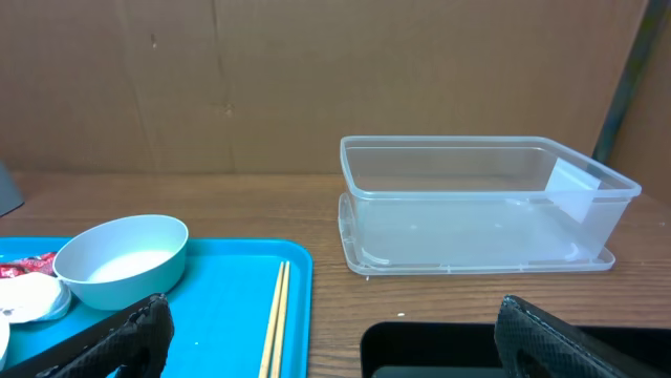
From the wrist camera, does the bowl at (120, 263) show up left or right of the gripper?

Left, that's it.

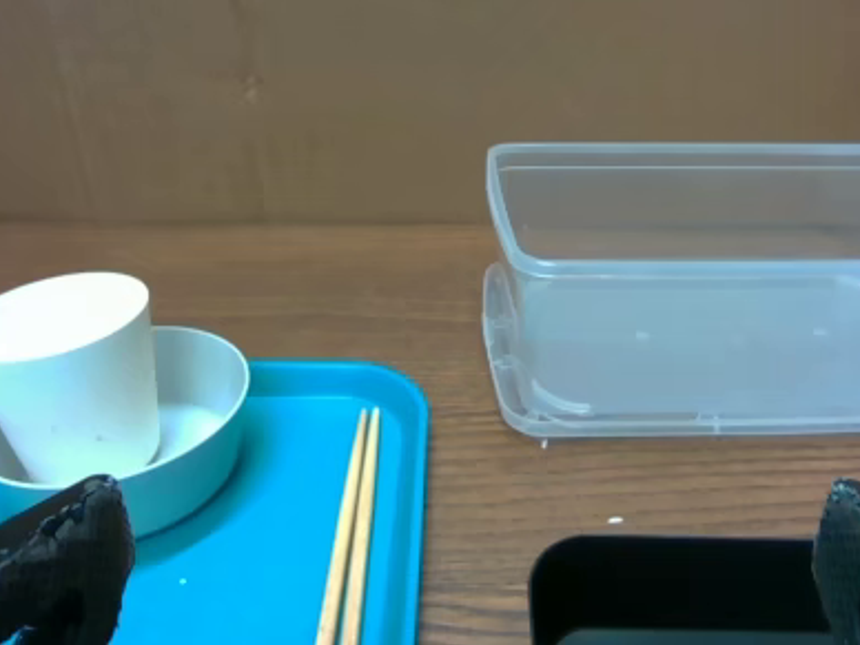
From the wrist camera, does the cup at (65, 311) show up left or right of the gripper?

Left, that's it.

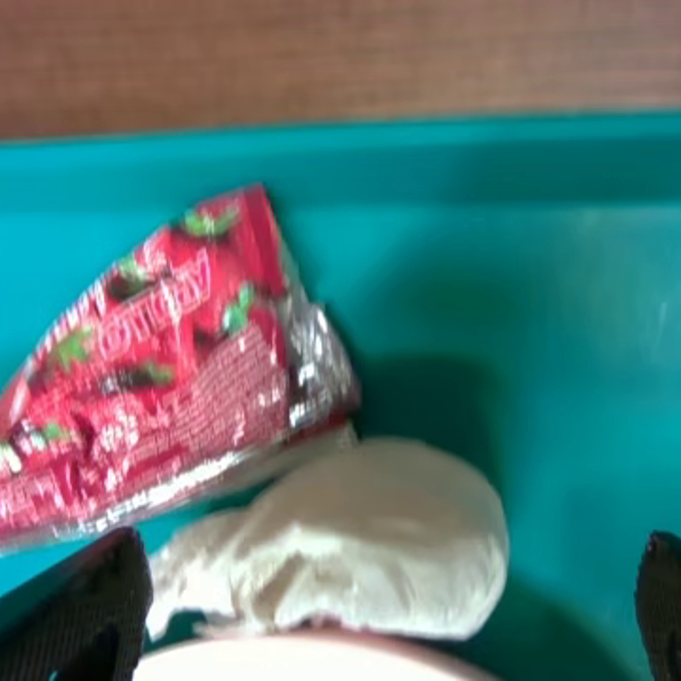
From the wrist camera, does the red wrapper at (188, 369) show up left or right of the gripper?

Left, that's it.

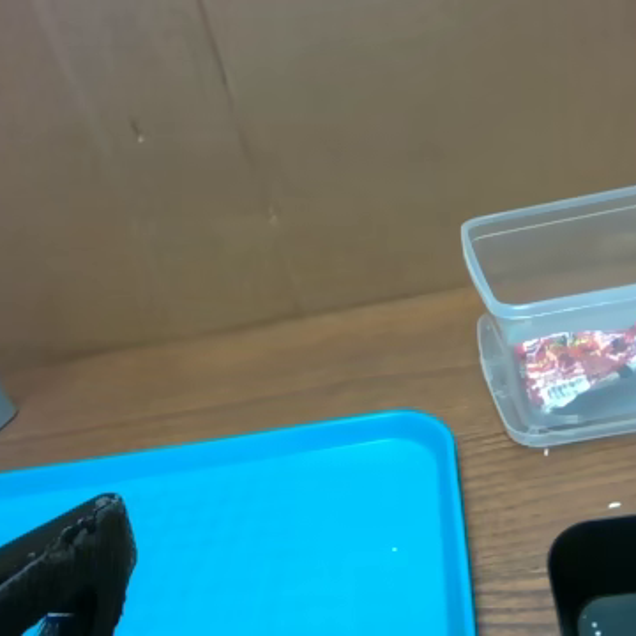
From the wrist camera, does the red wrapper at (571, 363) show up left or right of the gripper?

Right, that's it.

